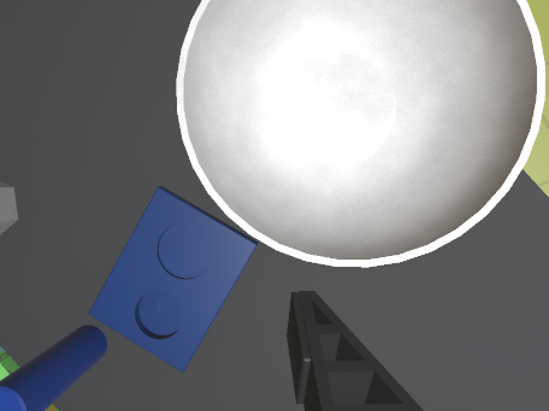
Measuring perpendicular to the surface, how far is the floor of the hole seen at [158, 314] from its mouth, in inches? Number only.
0.3
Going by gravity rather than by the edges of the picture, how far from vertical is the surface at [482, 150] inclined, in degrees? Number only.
26
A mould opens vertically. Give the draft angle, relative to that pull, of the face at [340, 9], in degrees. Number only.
49
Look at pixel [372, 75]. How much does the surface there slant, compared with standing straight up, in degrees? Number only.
90
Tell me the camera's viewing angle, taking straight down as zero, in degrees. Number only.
3
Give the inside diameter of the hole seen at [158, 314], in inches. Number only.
1.0
